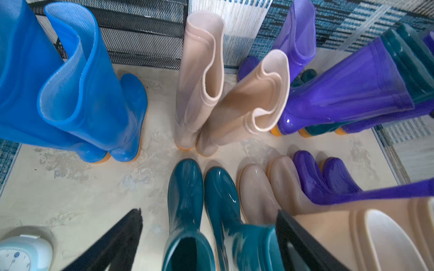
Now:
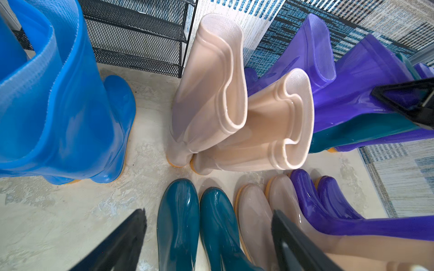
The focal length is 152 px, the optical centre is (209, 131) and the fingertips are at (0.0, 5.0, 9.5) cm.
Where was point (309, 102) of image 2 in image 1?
[286, 78]
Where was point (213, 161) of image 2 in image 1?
[210, 139]
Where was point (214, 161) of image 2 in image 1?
[210, 138]
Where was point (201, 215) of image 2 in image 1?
[205, 189]
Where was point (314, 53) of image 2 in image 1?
[295, 34]
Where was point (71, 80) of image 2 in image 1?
[92, 72]
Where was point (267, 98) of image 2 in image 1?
[252, 79]
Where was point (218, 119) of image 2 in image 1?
[200, 95]
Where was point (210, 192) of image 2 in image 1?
[213, 170]
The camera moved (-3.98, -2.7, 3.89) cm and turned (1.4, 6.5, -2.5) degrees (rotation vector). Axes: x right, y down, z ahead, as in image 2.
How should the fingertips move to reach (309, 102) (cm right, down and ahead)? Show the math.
Same point in image 1: (286, 78)
Lens distortion: small
Corrected for the turn = (286, 78) rotated by (-1.4, -6.5, 2.5) degrees = (267, 87)
Shift in x = 267 - 309 = -42 px
Pixels from centre = 267 - 209 = 58 px
Depth = (focal length * move right - pixels from centre * move ahead) / shift = (152 * (-3.98) - 58 * 3.89) / (-42) = (-604.96 - 225.62) / (-42) = -830.58 / (-42) = 19.8 cm
Right of the camera ≈ 13.1 cm
Down from the camera ≈ -3.6 cm
From the fingertips = (right, down, depth) - fingertips = (13.1, -3.6, 19.8) - (0.0, 5.0, 9.5) = (13.1, -8.6, 10.3) cm
Would the fingertips close on that exact spot? no
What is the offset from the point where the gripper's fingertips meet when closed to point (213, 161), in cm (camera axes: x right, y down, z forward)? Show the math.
Same point in image 1: (210, 139)
Lens distortion: small
Corrected for the turn = (210, 139) rotated by (-1.4, -6.5, 2.5) degrees = (192, 142)
Shift in x = 192 - 213 = -21 px
Pixels from centre = 192 - 209 = -17 px
Depth = (focal length * move right - pixels from centre * move ahead) / shift = (152 * (-3.98) - (-17) * 3.89) / (-21) = (-604.96 - (-66.13)) / (-21) = -538.83 / (-21) = 25.7 cm
Right of the camera ≈ 0.6 cm
Down from the camera ≈ 4.7 cm
From the fingertips = (right, down, depth) - fingertips = (0.6, 4.7, 25.7) - (0.0, 5.0, 9.5) = (0.6, -0.3, 16.2) cm
Would the fingertips close on that exact spot? no
